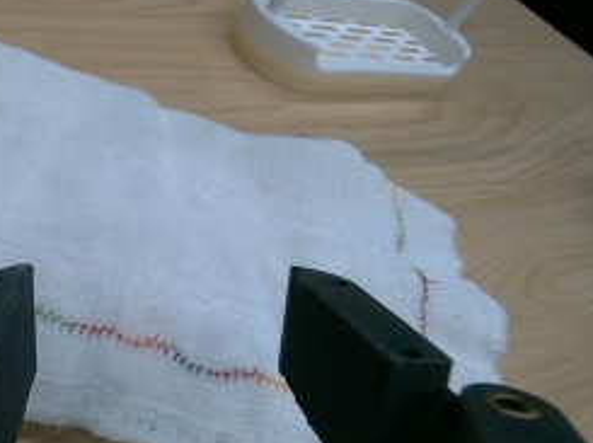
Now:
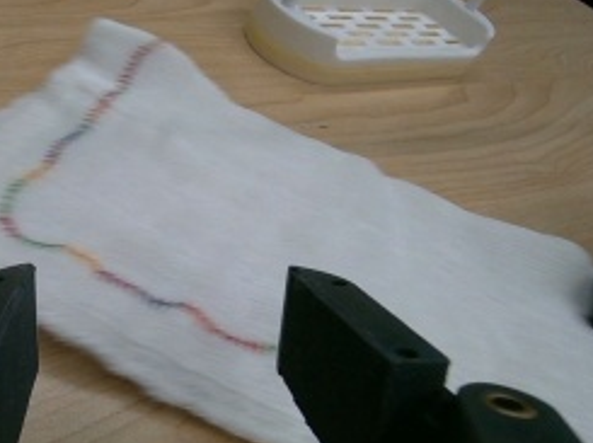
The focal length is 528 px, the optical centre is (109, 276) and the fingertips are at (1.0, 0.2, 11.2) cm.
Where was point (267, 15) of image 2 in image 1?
[250, 19]
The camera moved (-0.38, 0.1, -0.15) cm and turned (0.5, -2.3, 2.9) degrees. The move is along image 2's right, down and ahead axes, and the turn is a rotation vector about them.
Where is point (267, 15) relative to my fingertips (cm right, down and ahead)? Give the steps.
Same point in image 1: (250, 19)
Lens distortion: small
With the camera's turn undone = (250, 19) rotated by (-0.5, 2.3, -2.9) degrees = (259, 14)
Shift in x = 259 − 267 = -8 px, too small to triangulate
Depth ≈ 26.6 cm
Right of the camera ≈ 8.0 cm
Down from the camera ≈ -13.3 cm
Offset = (right, down, depth) − fingertips = (8.0, -13.3, 26.6) − (1.0, 0.2, 11.2) = (7.0, -13.5, 15.4) cm
Would the fingertips close on that exact spot? no
